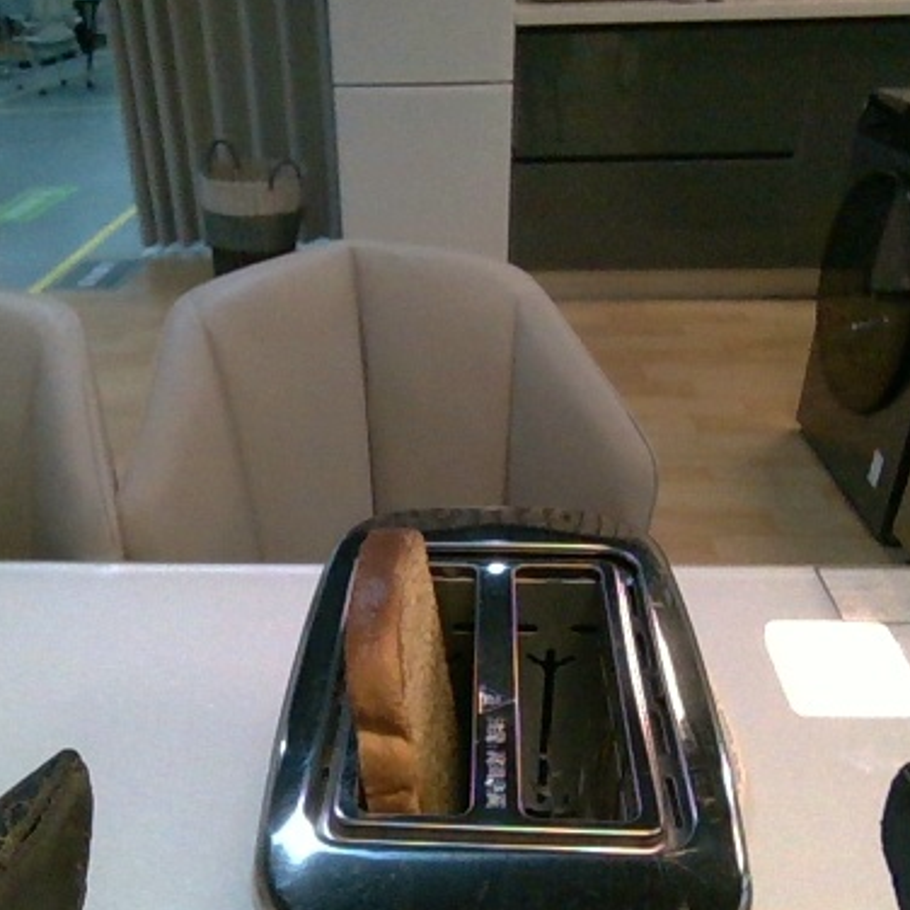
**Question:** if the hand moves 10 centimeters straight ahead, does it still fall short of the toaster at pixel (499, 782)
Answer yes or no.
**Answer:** yes

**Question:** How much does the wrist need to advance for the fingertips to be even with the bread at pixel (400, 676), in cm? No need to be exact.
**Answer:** The bread at pixel (400, 676): 18 centimeters.

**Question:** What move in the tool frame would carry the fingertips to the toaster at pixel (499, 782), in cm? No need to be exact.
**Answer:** It's 2 centimeters to the right, 15 centimeters down and 16 centimeters forward in the gripper's frame.

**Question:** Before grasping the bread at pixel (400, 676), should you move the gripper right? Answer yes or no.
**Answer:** no

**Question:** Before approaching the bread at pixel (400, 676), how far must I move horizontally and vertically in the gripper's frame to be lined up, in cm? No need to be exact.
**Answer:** To line the gripper up with the bread at pixel (400, 676) in its own frame, it should move 1 centimeter to the left and 11 centimeters down.

